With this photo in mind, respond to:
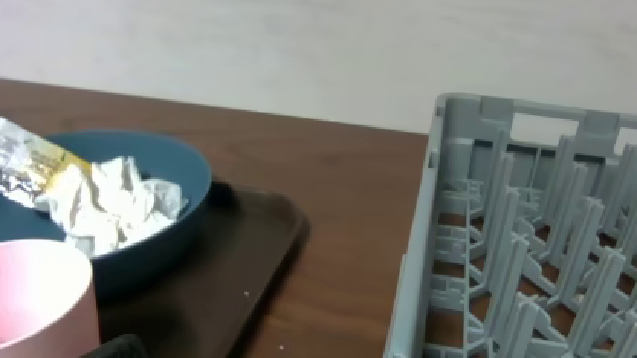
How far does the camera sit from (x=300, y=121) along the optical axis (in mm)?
628

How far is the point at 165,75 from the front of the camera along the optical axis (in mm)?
663

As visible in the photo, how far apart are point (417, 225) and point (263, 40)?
412 millimetres

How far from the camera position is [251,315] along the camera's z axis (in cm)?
33.5

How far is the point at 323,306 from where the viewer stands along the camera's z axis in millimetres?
346

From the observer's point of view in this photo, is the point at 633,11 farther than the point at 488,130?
Yes

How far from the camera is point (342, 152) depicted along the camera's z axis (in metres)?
0.553

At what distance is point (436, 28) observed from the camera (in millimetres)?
543

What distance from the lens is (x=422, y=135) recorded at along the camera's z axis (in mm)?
598

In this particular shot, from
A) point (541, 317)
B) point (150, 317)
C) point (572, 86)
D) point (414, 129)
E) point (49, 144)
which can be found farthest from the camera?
point (414, 129)

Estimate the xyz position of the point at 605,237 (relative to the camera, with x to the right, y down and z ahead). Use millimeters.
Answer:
(254, 52, 408)

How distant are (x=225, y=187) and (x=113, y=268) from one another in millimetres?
153

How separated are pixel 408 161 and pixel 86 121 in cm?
37.4

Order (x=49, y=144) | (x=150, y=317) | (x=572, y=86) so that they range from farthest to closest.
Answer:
(x=572, y=86) → (x=49, y=144) → (x=150, y=317)

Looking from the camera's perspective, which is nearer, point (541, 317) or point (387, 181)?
point (541, 317)

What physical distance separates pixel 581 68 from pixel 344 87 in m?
0.270

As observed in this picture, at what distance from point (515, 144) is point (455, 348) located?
0.223m

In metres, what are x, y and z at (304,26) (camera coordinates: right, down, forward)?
(-0.014, -0.175, 0.584)

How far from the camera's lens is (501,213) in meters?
0.311

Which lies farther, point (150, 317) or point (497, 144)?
point (497, 144)

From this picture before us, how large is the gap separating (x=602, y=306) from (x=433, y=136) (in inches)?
6.38

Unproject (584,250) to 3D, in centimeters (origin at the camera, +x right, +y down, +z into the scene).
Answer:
(17.8, 4.7, 31.1)

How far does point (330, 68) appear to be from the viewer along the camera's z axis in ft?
1.959
